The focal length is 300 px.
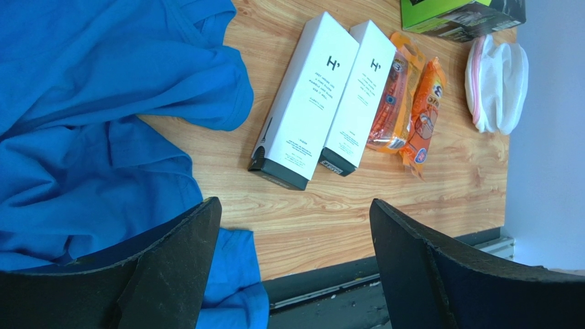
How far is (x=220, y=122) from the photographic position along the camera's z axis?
9.91 inches

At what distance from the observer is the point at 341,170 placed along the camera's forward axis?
333 millimetres

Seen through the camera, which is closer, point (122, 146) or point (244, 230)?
point (122, 146)

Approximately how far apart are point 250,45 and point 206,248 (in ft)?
0.739

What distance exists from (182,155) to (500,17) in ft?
1.530

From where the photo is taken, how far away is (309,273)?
1.167 feet

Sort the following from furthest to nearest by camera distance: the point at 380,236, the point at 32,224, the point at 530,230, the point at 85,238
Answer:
the point at 530,230 > the point at 85,238 > the point at 32,224 > the point at 380,236

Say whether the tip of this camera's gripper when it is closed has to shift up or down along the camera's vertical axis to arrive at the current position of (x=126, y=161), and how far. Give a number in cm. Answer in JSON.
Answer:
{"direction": "up", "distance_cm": 2.3}

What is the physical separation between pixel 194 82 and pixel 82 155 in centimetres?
9.3

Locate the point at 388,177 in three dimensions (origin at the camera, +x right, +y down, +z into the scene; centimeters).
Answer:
(13.2, 1.5, 42.6)

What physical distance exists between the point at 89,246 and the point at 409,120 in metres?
0.370

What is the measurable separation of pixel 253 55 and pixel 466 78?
39.6 cm

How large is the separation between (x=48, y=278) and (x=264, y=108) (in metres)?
0.268

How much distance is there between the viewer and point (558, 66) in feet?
2.148

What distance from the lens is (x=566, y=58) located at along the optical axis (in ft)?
2.114

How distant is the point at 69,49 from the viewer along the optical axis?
6.91 inches

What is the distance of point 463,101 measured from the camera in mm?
547

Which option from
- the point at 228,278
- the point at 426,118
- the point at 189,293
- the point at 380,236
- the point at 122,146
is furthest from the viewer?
the point at 426,118

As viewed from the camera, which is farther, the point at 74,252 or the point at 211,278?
the point at 211,278

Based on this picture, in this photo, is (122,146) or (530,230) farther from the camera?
(530,230)

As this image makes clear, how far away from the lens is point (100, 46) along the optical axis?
19.1 cm

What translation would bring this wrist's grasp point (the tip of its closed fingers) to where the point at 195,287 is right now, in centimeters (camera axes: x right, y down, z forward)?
(-3.7, 2.6, -3.9)

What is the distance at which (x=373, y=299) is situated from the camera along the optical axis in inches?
16.36

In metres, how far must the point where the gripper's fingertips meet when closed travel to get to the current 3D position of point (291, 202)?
0.179

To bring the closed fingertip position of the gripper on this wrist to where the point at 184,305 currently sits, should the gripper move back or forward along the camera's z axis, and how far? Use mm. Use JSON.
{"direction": "back", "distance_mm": 49}

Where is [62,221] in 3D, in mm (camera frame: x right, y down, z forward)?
(-137, 32, 172)

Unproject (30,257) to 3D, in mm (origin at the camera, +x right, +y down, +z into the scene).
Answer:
(-151, 51, 167)
